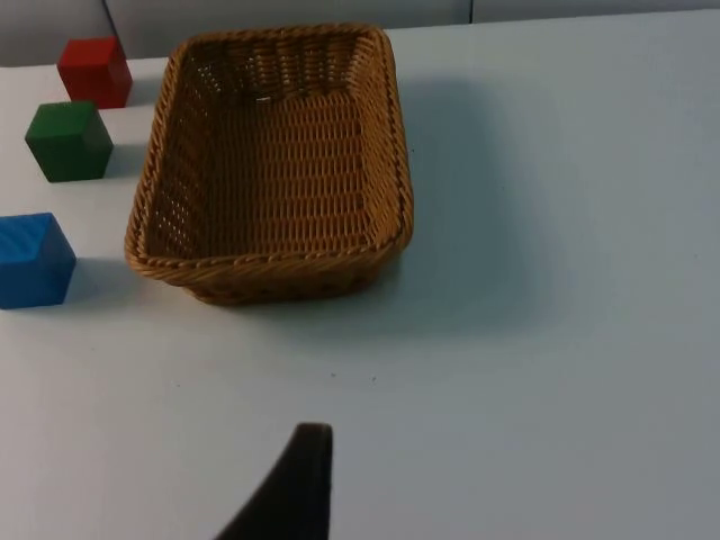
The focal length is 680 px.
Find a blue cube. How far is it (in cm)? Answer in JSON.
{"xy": [34, 259], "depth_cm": 48.6}
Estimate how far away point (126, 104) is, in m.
0.696
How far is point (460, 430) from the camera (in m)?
0.430
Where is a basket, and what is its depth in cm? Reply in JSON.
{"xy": [276, 158], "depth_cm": 61.4}
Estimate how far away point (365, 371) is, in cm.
46.4
